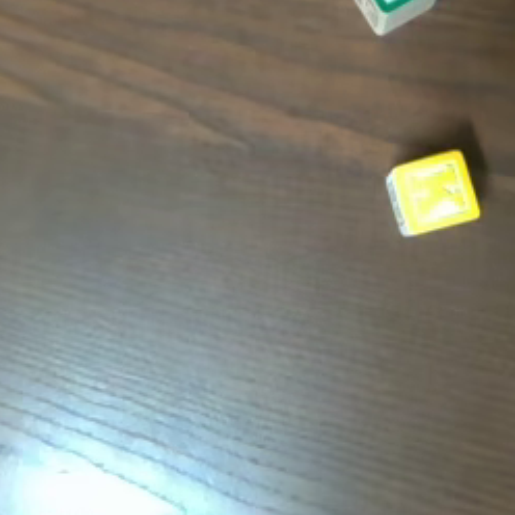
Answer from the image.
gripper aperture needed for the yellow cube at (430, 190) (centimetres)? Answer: Something like 3.3 cm.
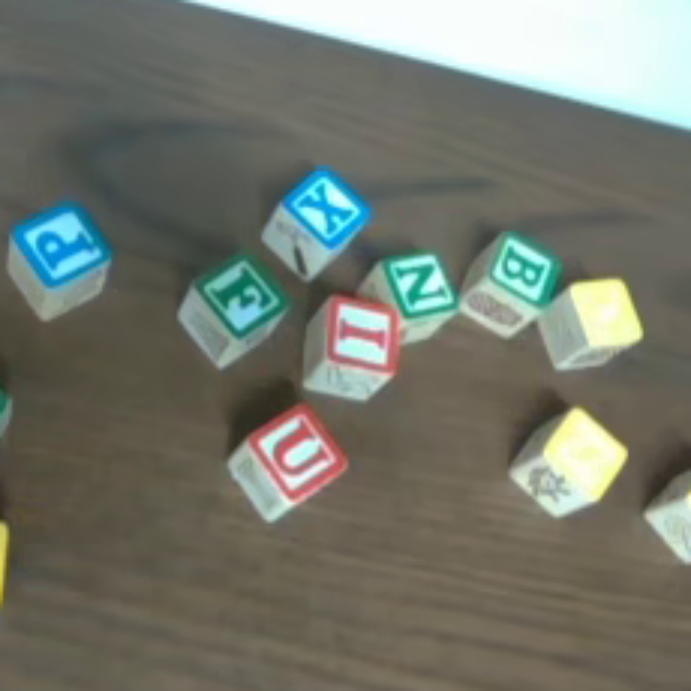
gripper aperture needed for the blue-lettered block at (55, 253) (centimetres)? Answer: Something like 3.7 cm.
